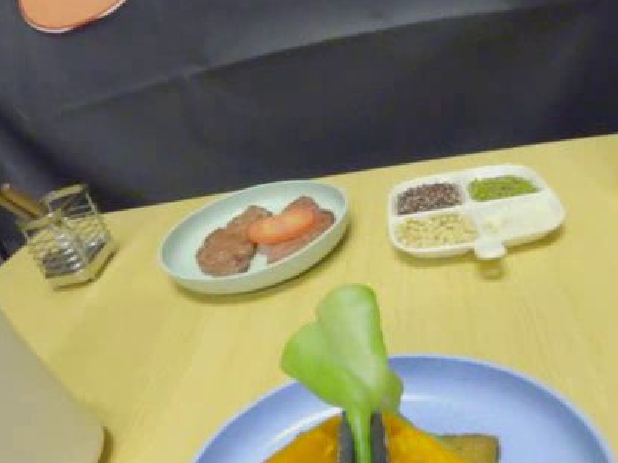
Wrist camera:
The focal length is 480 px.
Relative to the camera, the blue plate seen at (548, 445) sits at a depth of 18.3 centimeters.
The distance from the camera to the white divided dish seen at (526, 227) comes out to 37.3 centimeters.
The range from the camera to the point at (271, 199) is 56.7 centimeters.
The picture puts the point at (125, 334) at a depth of 39.4 centimeters.
